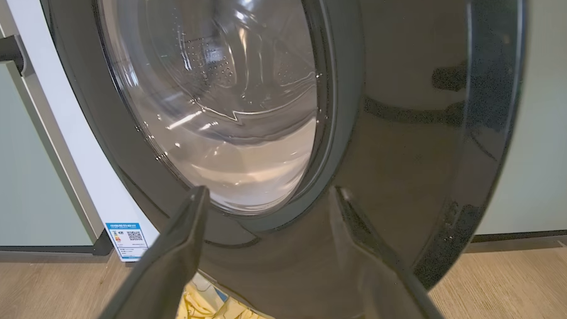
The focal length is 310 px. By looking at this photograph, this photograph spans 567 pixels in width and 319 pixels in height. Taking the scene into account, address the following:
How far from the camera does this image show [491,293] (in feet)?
2.051

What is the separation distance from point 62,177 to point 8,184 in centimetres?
10.9

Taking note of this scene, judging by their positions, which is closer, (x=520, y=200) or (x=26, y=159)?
(x=26, y=159)

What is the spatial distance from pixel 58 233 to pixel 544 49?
893 mm

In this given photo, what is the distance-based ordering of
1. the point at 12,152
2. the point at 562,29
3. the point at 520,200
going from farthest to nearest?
the point at 520,200 > the point at 12,152 > the point at 562,29

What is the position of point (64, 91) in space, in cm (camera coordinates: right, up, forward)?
(-32.0, 9.8, 42.8)

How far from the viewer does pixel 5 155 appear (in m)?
0.487

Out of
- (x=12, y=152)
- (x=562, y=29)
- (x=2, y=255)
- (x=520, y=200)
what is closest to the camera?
(x=562, y=29)

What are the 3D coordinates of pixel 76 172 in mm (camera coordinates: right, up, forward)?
(-359, -23, 517)

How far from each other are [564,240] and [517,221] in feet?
0.762

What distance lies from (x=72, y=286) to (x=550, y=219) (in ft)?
3.334

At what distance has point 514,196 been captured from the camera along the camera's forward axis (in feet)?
1.916

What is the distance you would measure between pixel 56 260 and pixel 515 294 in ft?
3.324

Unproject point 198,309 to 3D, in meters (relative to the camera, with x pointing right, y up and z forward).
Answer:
(-0.134, -0.237, 0.483)

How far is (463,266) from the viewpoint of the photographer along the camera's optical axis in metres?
0.683

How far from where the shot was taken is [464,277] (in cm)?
65.6

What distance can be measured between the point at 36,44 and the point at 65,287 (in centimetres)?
53.0

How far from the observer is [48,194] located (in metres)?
0.540

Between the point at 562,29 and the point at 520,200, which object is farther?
the point at 520,200

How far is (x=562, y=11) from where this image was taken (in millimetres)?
391

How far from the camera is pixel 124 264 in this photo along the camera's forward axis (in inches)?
27.24

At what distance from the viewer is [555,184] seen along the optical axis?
0.572m

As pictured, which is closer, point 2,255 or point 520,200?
point 520,200
